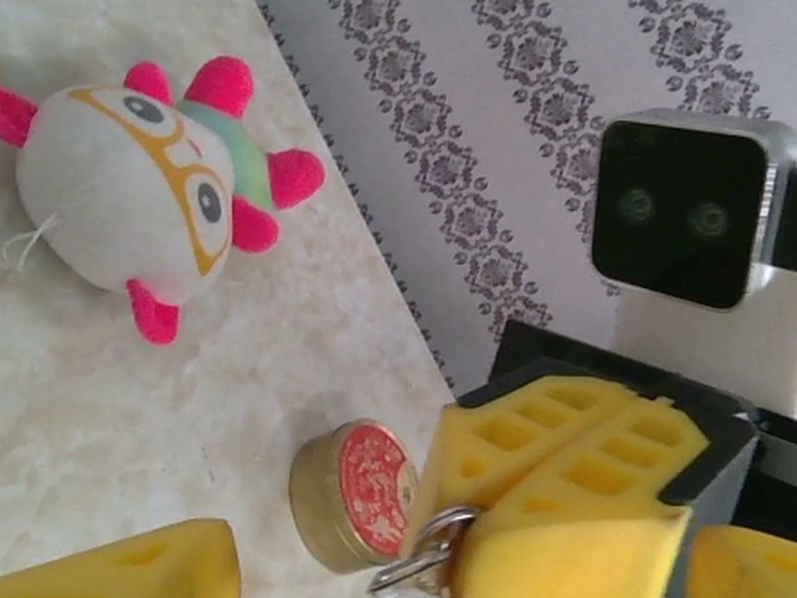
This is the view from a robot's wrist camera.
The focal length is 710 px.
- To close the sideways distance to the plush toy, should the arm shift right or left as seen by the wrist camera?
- left
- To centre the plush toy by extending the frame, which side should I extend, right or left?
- left
